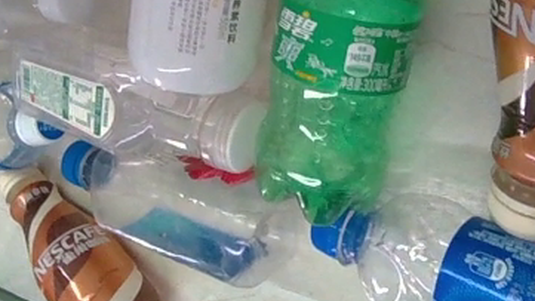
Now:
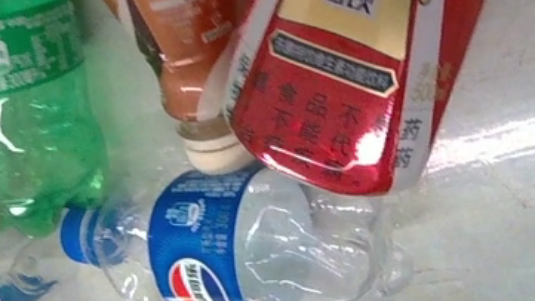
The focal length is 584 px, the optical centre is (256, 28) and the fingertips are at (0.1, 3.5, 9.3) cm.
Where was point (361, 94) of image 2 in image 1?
out of view
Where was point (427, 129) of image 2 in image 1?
out of view
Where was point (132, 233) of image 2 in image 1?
[420, 259]
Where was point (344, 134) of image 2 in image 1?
out of view
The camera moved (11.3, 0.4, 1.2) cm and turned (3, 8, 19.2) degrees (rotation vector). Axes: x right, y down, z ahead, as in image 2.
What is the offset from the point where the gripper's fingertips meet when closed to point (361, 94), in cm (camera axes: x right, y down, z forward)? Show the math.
Match in image 1: out of view, so can't triangulate
Depth by eye ≈ 15.7 cm
Right of the camera = (x − centre x) × depth ÷ focal length = (361 − 256) × 15.7 ÷ 584 = 2.8 cm
Down from the camera = (y − centre y) × depth ÷ focal length = (94 − 28) × 15.7 ÷ 584 = 1.8 cm
Offset = (right, down, depth) − fingertips = (2.8, 1.8, 15.7) − (0.1, 3.5, 9.3) = (2.7, -1.7, 6.4) cm
Between the fingers? no
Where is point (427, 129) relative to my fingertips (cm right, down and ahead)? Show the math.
Match in image 1: out of view, so can't triangulate
Depth by eye ≈ 16.3 cm
Right of the camera = (x − centre x) × depth ÷ focal length = (427 − 256) × 16.3 ÷ 584 = 4.8 cm
Down from the camera = (y − centre y) × depth ÷ focal length = (129 − 28) × 16.3 ÷ 584 = 2.8 cm
Offset = (right, down, depth) − fingertips = (4.8, 2.8, 16.3) − (0.1, 3.5, 9.3) = (4.7, -0.7, 7.0) cm
Between the fingers? no
